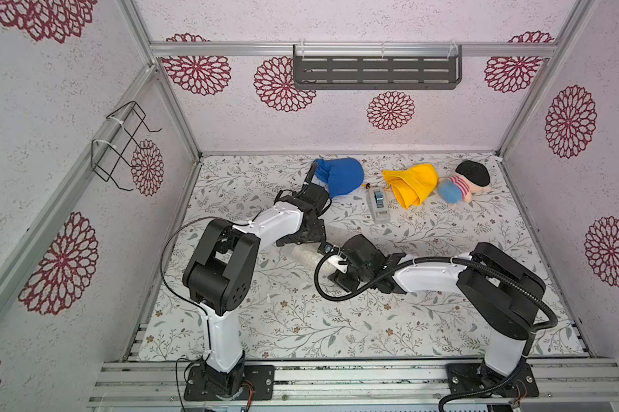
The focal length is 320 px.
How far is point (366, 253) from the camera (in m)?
0.719
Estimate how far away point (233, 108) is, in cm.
112.3
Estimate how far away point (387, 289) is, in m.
0.681
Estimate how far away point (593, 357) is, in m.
0.835
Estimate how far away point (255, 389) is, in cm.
74.2
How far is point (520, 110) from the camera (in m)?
1.119
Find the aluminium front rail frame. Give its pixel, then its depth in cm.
(300, 382), 77.2 cm
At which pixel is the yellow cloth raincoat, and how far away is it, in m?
(411, 185), 1.045 m
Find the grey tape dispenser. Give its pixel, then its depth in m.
(379, 196), 1.050 m
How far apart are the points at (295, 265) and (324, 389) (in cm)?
32.5
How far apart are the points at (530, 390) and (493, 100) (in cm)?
85.4
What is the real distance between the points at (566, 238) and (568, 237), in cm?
0.6
